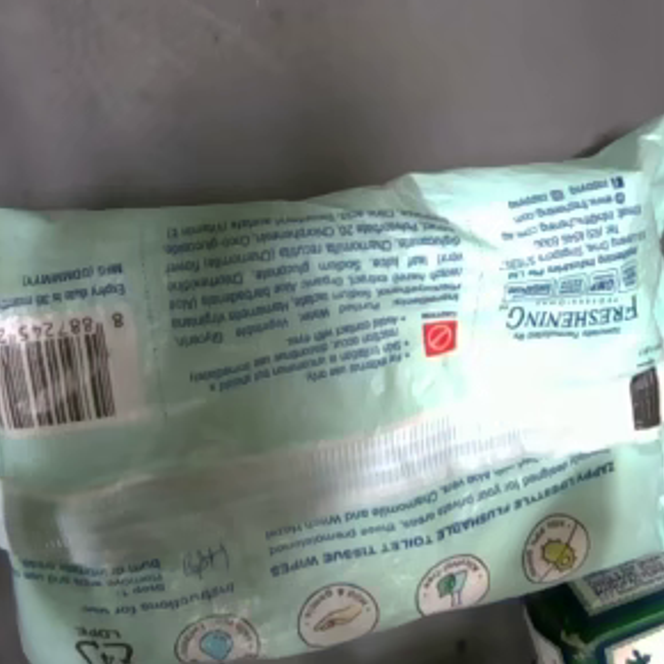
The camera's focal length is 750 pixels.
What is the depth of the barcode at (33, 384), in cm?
10.1
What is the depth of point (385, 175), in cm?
13.0
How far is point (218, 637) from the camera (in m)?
0.11
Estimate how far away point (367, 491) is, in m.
0.11
